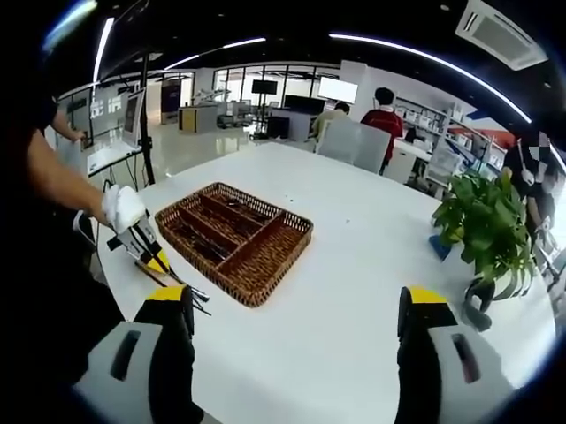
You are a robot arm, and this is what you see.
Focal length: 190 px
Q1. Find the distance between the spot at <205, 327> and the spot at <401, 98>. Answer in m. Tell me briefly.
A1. About 5.10 meters apart.

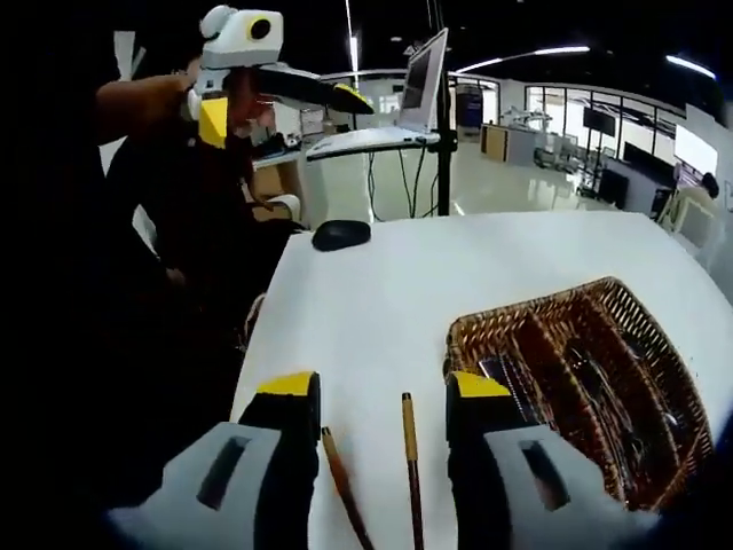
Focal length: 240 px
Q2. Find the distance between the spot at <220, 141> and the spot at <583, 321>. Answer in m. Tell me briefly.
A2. About 0.36 meters apart.

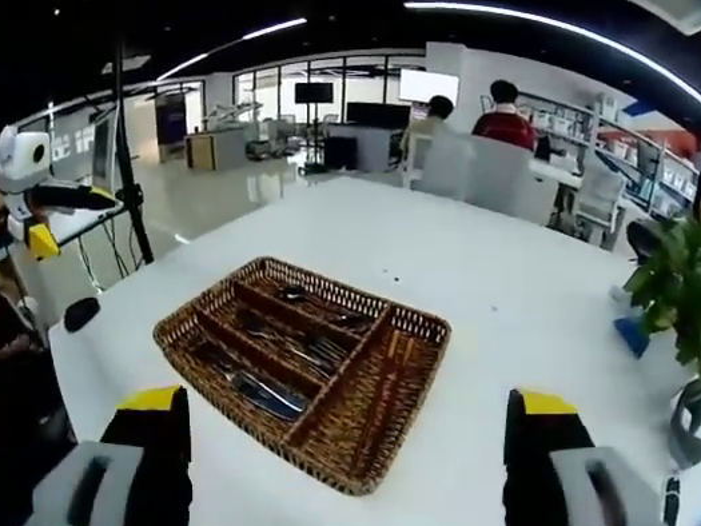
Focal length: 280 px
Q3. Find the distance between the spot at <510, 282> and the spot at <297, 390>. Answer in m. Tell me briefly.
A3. About 0.49 meters apart.

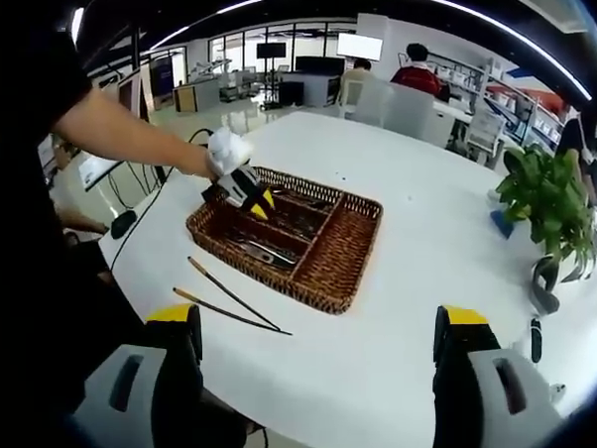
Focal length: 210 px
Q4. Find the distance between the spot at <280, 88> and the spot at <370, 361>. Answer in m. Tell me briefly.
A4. About 4.79 meters apart.

